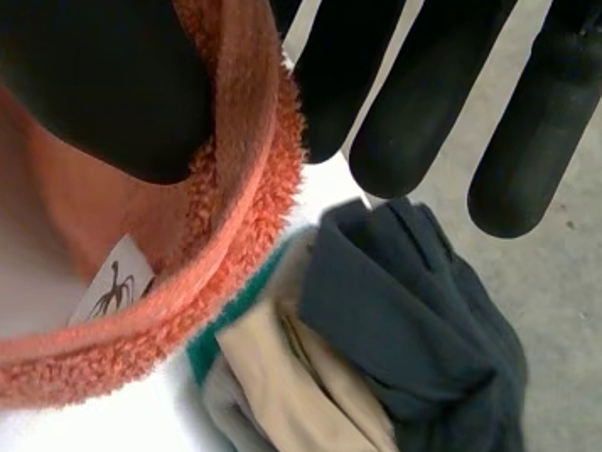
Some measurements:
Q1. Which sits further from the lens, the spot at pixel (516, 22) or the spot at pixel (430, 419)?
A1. spot at pixel (516, 22)

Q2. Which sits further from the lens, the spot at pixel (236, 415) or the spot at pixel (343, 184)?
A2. spot at pixel (343, 184)

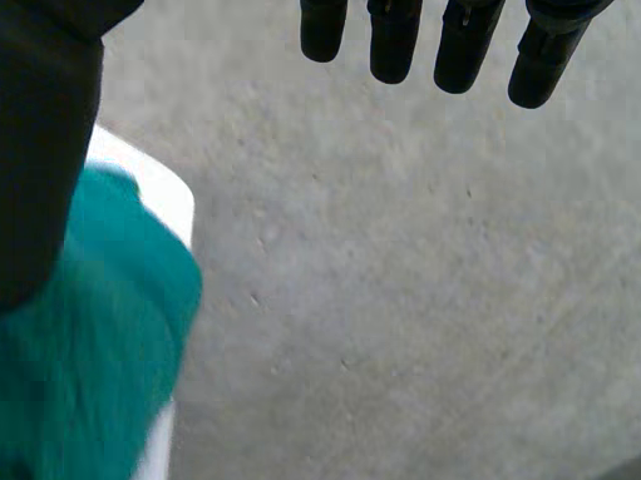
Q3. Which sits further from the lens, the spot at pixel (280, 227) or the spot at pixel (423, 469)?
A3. spot at pixel (423, 469)

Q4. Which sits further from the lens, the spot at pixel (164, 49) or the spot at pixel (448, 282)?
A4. spot at pixel (448, 282)

